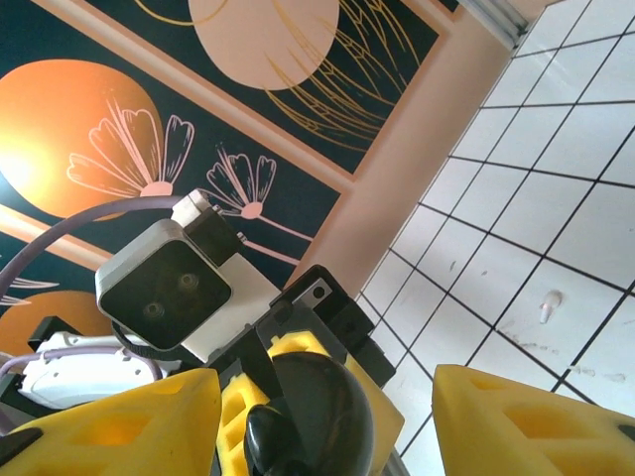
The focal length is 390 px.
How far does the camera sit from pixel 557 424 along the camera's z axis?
0.068 m

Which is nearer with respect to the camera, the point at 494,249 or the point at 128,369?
the point at 128,369

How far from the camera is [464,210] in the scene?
0.603m

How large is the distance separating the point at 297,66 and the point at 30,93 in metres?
0.431

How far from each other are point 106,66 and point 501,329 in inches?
27.29

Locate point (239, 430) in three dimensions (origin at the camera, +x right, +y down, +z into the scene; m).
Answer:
(-0.028, 0.069, 0.142)

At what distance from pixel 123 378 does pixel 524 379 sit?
1.257 feet

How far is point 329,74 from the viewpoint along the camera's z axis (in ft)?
2.327

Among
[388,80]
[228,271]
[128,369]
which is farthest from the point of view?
[388,80]

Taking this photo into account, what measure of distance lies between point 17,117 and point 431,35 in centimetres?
72.4

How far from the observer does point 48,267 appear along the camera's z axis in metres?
0.683

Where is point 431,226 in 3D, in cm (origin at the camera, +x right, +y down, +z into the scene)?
(19.2, -2.6, 66.0)

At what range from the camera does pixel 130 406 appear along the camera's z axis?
71 millimetres

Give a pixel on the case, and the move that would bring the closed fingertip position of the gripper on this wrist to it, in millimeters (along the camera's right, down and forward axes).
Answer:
[322,402], offset (-1, 3, -2)

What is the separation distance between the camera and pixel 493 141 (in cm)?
62.3

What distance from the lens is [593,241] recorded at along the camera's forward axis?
1.320ft

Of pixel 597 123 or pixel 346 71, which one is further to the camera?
pixel 346 71

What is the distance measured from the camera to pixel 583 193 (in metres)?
0.438
